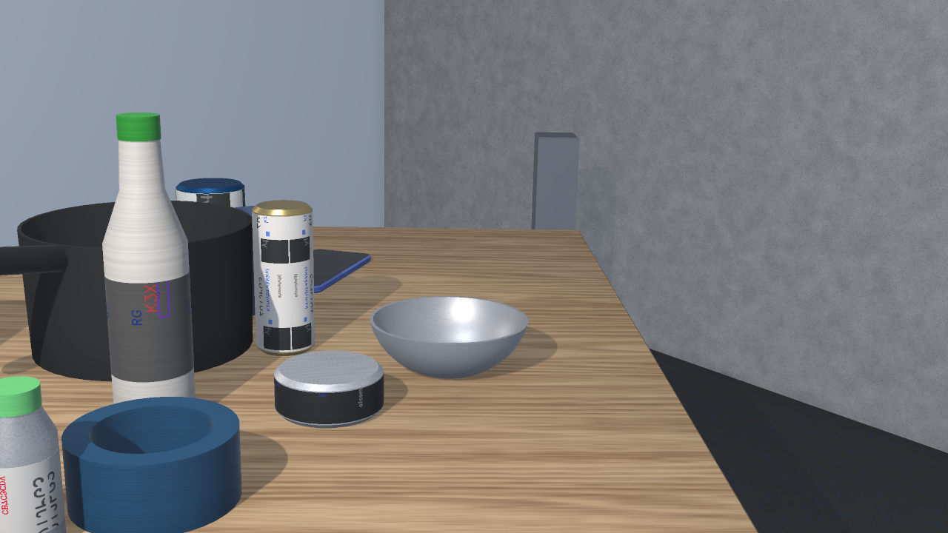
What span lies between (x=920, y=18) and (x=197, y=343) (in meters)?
2.562

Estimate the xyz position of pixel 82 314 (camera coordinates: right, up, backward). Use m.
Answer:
(-0.321, -0.040, -0.862)

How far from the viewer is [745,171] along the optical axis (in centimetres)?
338.7

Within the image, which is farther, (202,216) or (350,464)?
(202,216)

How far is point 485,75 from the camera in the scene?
430.5cm

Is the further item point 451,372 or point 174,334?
point 451,372

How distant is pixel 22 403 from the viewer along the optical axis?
0.587 m

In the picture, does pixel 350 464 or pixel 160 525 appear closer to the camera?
pixel 160 525

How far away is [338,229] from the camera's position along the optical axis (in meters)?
1.445

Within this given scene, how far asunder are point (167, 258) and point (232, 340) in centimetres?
19.0

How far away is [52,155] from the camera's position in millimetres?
3974

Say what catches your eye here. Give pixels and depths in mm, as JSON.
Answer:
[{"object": "can", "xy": [329, 389], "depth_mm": 783}]

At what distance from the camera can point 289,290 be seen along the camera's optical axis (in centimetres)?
92.8

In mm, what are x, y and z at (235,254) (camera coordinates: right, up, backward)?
(-207, 11, -914)

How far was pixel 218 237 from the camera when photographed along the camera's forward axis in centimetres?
89.0

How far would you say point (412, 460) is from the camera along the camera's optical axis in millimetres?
743

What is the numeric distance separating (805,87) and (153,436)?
282.6 centimetres

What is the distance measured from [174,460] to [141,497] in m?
0.029
